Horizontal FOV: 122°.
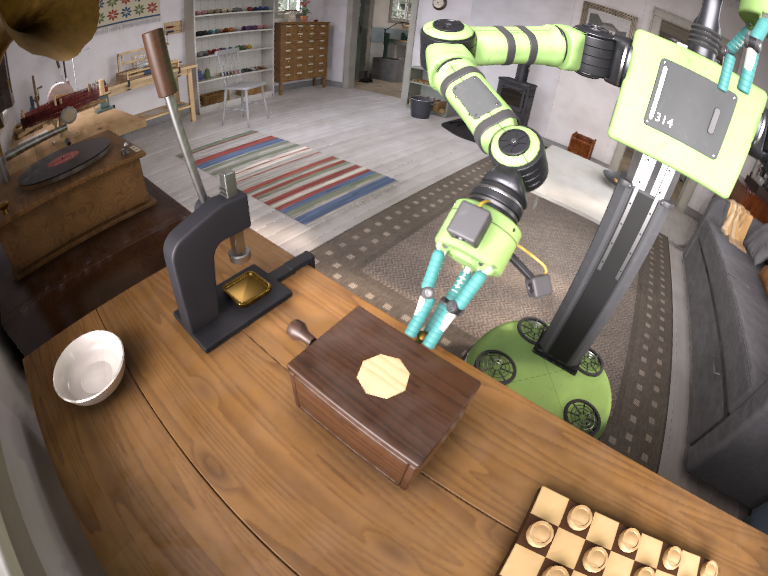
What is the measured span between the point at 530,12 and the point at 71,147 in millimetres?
4552

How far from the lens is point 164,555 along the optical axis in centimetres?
23.8

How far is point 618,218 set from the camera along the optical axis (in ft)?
2.47

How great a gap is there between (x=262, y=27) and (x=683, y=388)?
18.871 ft

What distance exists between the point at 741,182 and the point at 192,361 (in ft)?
12.67

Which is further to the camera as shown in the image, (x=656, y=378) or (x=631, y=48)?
(x=656, y=378)

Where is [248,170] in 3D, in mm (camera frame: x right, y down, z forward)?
(-1045, -906, 2543)

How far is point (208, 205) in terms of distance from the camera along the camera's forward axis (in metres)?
0.39

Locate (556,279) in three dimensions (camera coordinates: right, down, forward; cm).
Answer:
(95.3, -4.7, 183.5)

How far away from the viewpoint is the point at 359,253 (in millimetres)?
1837

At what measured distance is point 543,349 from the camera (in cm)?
109.9

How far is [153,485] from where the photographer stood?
29.2 cm

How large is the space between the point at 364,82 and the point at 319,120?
2962 millimetres

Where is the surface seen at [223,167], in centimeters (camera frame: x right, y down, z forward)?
(-128.4, -96.4, 257.7)

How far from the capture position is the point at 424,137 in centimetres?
348.1

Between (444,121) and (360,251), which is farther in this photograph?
(444,121)

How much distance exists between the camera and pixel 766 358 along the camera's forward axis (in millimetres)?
873

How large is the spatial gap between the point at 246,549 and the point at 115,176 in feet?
2.33

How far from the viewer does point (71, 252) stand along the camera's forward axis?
53.3 centimetres

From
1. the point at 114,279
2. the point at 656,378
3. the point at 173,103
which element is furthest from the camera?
the point at 656,378

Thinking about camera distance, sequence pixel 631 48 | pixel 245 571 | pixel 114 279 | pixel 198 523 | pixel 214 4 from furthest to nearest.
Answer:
1. pixel 214 4
2. pixel 114 279
3. pixel 631 48
4. pixel 198 523
5. pixel 245 571

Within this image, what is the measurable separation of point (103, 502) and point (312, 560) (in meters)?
0.24

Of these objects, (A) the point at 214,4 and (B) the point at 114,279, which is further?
(A) the point at 214,4
